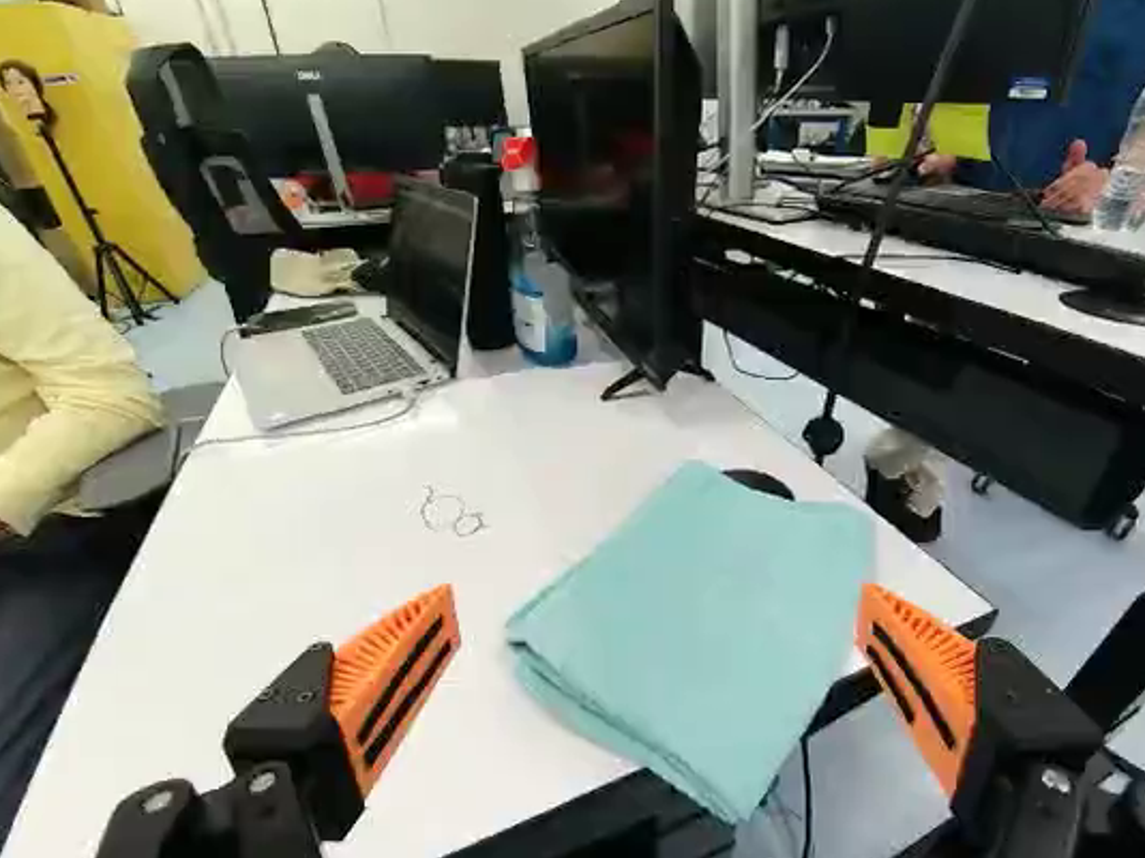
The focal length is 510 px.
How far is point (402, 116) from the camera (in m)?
1.969
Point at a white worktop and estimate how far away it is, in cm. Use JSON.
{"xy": [309, 595], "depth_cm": 37.5}
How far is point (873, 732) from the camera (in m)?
1.087
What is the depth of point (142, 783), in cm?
26.4
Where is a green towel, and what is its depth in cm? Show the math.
Pixel: (695, 625)
Edges: (599, 545), (825, 689)
Span in the image = √((825 − 599)² + (689 − 545)²) = 268 px
True span ≈ 18.6 cm
Distance = focal length × true span / span in the image = 510 × 18.6 / 268 = 35.4 cm
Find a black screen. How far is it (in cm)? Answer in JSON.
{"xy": [612, 187], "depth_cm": 55.0}
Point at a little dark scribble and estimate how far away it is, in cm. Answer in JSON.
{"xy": [455, 515], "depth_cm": 45.1}
